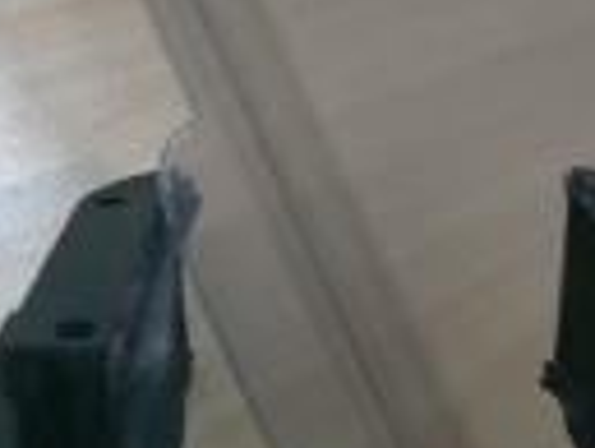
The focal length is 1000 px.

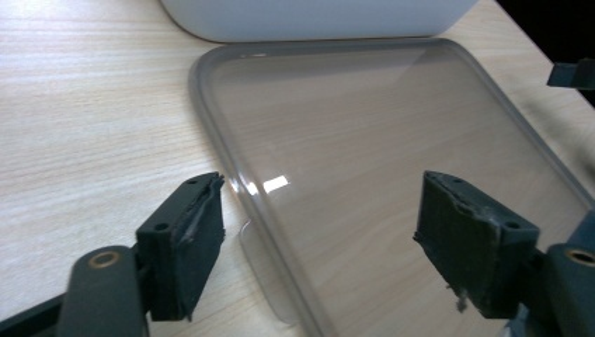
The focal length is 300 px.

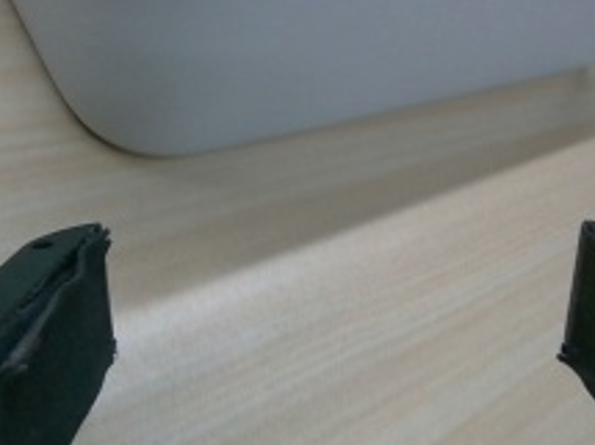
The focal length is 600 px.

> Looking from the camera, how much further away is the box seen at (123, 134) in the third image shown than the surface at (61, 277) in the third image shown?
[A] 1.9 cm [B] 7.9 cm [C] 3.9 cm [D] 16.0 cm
B
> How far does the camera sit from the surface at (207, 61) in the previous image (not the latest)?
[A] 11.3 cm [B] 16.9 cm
B
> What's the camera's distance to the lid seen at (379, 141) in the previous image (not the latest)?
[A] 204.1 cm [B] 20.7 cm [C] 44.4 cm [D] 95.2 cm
B
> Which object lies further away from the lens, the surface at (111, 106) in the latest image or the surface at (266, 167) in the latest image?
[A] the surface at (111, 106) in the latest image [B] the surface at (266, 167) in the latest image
B
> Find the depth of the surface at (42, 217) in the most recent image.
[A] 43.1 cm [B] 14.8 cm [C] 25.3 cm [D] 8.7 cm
B
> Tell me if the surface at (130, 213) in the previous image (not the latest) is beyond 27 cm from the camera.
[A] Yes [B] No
B
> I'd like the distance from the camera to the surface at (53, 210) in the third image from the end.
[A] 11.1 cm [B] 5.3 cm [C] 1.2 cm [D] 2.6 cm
A
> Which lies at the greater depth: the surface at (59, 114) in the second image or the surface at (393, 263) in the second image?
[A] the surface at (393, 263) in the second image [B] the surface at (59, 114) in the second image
A
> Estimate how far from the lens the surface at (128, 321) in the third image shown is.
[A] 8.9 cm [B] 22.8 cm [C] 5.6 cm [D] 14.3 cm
D
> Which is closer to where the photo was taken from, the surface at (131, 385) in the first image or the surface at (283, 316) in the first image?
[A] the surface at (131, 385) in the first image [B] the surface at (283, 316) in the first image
A
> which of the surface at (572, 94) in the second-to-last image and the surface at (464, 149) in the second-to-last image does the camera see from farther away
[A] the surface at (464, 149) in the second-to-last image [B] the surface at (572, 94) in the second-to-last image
B
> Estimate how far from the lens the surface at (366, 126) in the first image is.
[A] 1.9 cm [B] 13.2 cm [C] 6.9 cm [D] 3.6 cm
B
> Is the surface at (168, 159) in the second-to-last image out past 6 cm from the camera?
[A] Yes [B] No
A
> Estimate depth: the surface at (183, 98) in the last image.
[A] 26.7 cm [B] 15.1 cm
B
